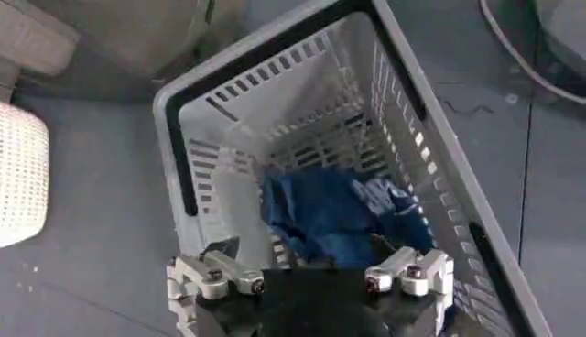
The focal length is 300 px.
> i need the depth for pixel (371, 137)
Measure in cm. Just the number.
47.9
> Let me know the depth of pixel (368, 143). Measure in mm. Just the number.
480
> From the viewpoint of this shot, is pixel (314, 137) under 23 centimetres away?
No.
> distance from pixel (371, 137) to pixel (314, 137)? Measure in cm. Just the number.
9.3
